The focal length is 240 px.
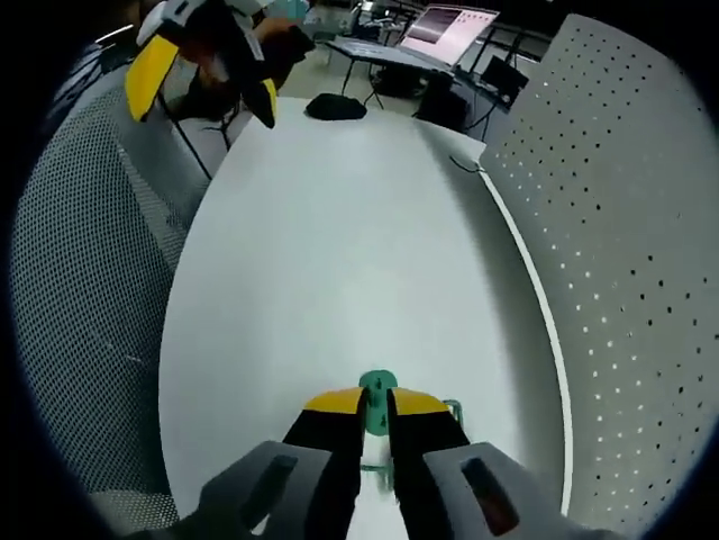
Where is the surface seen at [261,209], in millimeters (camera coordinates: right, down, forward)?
(-101, -60, 192)

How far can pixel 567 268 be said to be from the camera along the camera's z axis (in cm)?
20.3

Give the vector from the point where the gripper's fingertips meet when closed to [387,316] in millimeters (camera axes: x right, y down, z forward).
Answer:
(-1, -25, 48)

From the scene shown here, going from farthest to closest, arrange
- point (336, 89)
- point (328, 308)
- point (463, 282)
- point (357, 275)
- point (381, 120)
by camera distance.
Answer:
point (336, 89) → point (381, 120) → point (463, 282) → point (357, 275) → point (328, 308)

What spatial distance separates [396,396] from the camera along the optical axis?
0.097 m

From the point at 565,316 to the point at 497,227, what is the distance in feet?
0.484

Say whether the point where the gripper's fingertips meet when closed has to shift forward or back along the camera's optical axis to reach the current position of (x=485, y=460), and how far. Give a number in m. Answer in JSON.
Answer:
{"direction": "back", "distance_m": 0.083}

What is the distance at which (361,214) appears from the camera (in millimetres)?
221

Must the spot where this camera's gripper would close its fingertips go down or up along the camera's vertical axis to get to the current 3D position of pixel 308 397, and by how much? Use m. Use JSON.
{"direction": "down", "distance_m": 0.021}

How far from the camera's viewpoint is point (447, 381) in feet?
0.532

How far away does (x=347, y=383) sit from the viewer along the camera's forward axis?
0.143 metres

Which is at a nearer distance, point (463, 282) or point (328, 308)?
point (328, 308)

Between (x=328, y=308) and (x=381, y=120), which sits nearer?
(x=328, y=308)

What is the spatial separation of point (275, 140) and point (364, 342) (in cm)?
26.9

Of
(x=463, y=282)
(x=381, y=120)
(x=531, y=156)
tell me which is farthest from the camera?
(x=381, y=120)

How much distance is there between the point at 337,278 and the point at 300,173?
0.432ft

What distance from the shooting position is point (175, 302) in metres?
0.129

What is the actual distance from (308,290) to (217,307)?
0.069m

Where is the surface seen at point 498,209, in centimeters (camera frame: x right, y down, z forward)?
(18.7, -10.0, 31.3)

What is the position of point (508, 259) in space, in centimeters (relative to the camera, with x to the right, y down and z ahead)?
(16.5, -2.1, 25.8)

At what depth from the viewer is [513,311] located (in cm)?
21.9

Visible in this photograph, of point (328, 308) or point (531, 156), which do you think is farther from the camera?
point (531, 156)

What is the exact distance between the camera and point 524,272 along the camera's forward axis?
25.6cm

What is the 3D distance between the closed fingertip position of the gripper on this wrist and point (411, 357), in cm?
4.1

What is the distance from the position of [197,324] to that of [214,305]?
0.019 meters

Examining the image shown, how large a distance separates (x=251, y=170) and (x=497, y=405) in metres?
0.331

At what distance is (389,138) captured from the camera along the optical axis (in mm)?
325
